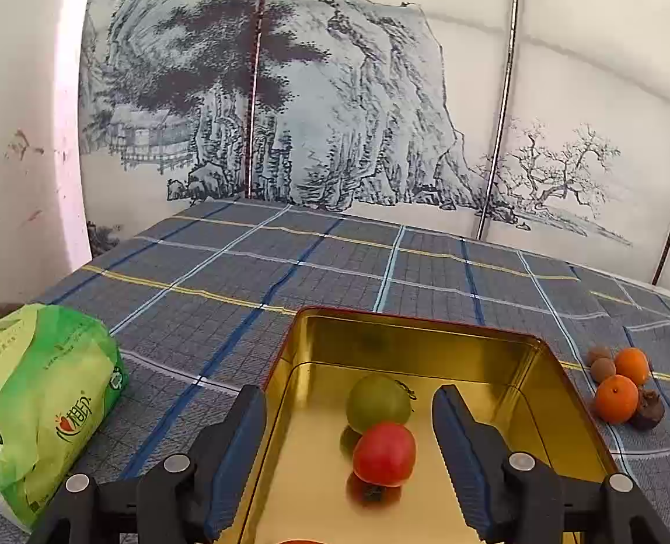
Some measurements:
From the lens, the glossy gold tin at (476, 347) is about 236 mm away.
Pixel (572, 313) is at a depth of 373 mm.
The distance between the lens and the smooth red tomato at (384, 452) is 156 mm.
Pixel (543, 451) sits 184 mm from the camera.
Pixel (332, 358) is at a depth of 250 mm.
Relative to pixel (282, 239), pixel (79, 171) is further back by 250 mm.
